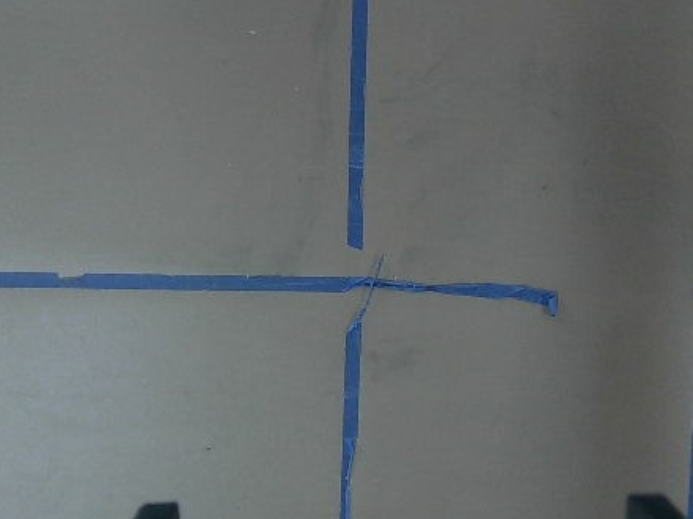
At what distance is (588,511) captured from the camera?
500 millimetres

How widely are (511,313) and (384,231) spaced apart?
3.98 inches

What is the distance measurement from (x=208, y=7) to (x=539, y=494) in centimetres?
38.9

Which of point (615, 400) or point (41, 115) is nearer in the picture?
point (41, 115)

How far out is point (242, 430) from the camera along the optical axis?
482 millimetres

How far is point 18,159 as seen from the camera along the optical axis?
1.511 ft

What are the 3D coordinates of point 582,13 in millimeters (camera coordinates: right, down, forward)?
(153, -160, 473)

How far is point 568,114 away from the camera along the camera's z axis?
1.568 feet

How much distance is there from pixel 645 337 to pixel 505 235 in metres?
0.119

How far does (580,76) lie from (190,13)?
0.254m

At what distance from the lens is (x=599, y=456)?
19.58 inches

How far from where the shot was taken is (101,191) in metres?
0.465

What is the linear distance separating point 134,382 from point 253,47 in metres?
0.230

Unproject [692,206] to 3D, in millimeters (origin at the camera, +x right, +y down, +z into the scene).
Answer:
(231, -35, 487)

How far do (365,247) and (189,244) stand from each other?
0.374 ft

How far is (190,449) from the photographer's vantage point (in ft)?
1.578

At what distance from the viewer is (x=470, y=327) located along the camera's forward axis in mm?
485

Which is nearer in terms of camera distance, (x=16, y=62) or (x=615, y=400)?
(x=16, y=62)

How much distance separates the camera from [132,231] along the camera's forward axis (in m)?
0.468

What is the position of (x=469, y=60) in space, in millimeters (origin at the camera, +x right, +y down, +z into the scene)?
(79, -129, 472)
